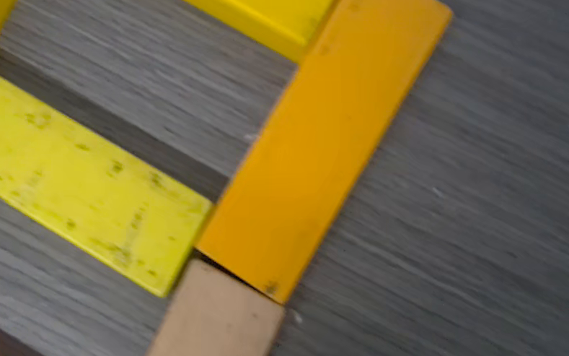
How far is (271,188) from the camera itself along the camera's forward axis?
0.138 m

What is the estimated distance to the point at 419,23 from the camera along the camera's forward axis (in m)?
0.149

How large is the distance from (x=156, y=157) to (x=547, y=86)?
12.0cm

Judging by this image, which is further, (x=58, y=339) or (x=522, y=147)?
(x=522, y=147)

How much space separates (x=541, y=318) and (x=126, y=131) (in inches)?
5.33

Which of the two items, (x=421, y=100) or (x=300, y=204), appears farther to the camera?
(x=421, y=100)

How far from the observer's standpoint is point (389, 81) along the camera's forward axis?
145 mm

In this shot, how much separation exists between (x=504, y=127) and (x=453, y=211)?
2.9 centimetres

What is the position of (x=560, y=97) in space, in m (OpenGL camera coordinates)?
(0.080, 0.021, -0.165)

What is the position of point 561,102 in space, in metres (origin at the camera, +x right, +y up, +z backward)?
(0.080, 0.019, -0.164)

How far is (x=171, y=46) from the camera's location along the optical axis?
0.158 metres

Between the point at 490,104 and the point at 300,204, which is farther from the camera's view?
the point at 490,104

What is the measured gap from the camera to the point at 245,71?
15.9 cm

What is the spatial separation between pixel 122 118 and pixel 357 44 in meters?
0.074

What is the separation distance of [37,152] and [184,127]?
0.150 ft

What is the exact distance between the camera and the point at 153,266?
131 millimetres

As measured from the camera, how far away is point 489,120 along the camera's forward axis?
0.530ft

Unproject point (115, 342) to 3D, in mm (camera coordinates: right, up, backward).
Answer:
(-53, -48, -140)

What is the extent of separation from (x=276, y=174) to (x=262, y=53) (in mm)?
42

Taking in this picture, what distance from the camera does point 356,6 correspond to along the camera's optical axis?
0.487 ft

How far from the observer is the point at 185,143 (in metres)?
0.153
